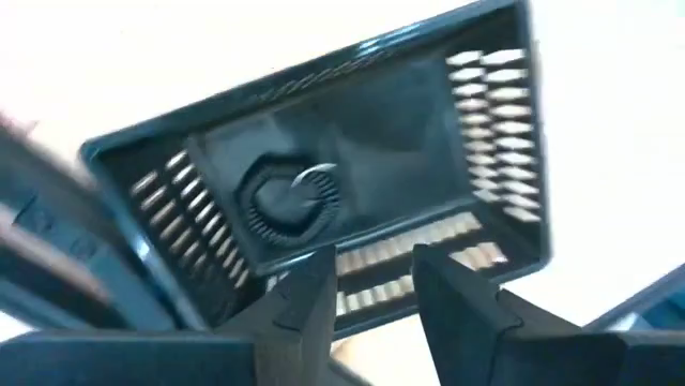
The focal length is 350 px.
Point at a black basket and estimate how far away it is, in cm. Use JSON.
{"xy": [396, 123], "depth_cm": 16.9}
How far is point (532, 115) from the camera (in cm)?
12.4
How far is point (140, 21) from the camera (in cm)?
14.3
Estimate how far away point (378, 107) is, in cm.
16.5
